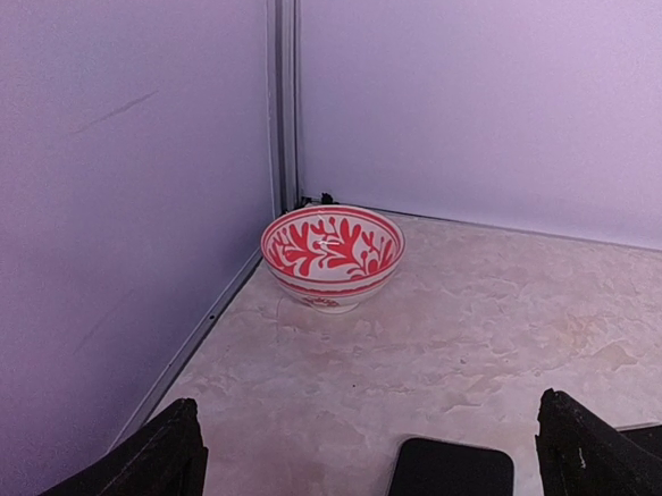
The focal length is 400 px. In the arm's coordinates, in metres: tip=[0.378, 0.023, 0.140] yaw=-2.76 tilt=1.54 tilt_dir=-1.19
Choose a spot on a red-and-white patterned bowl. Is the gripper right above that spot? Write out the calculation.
Red-and-white patterned bowl: pixel (332, 254)
Where the gripper would land: below the picture
Error right in the picture ≈ -0.026 m
Error up in the picture ≈ 0.251 m
Picture right, in the arm's axes = (cos(yaw), sin(yaw)) = (cos(-2.76), sin(-2.76)) = (-0.928, -0.372)
Picture up, in the arm's axes = (-sin(yaw), cos(yaw)) = (0.372, -0.928)
Move = error right · picture right + error up · picture up = -0.026 · (-0.928, -0.372) + 0.251 · (0.372, -0.928) = (0.117, -0.223) m
Goal = tip + move = (0.378, 0.023) + (0.117, -0.223) = (0.495, -0.200) m
Distance to move = √(0.117² + (-0.223)²) = 0.252 m
Lined up (within 0.02 m)? 0.252 ≥ 0.02, so no
